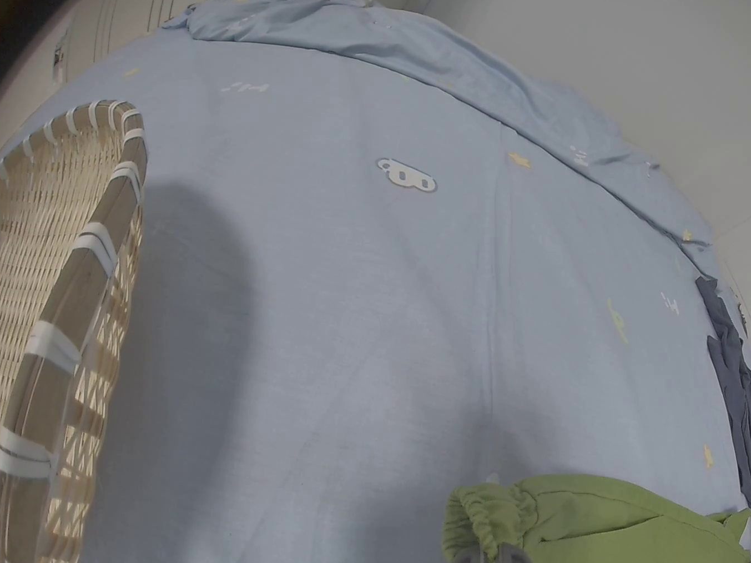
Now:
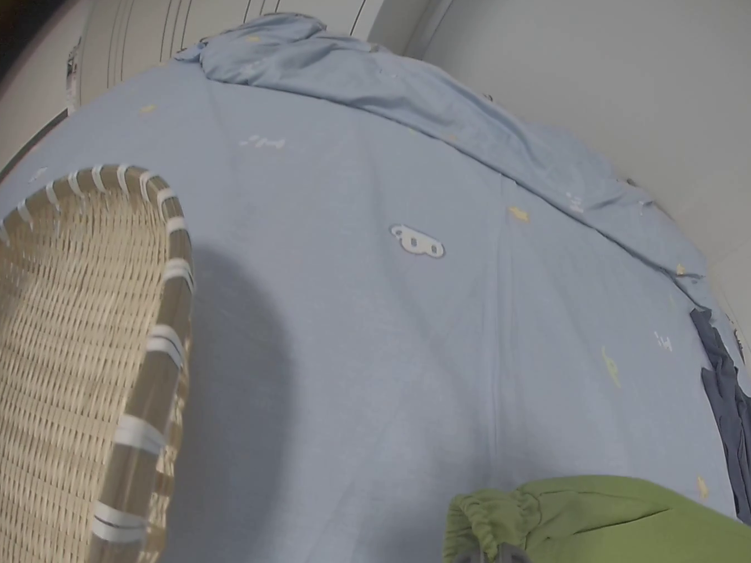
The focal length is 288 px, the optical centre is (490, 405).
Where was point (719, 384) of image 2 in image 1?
[724, 354]
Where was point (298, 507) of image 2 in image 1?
[253, 456]
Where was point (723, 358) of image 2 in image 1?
[728, 329]
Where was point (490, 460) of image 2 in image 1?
[483, 408]
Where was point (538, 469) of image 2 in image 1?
[538, 422]
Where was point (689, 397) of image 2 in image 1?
[695, 362]
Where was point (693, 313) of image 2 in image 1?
[699, 281]
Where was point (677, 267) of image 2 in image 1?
[683, 232]
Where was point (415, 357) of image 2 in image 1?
[398, 289]
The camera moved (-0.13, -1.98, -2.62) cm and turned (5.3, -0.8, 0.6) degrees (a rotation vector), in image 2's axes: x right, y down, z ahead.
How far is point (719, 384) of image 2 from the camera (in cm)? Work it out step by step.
Match in image 1: (724, 354)
Lens distortion: too large to triangulate
Depth by eye ≈ 51.4 cm
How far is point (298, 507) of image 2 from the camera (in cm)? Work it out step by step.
Match in image 1: (253, 456)
Lens distortion: too large to triangulate
Depth by eye ≈ 12.3 cm
